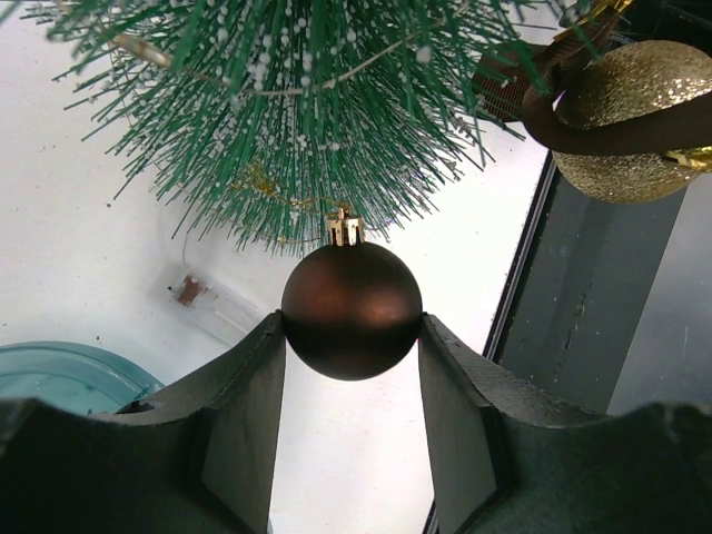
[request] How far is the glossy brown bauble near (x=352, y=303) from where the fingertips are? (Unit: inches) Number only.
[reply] 0.6
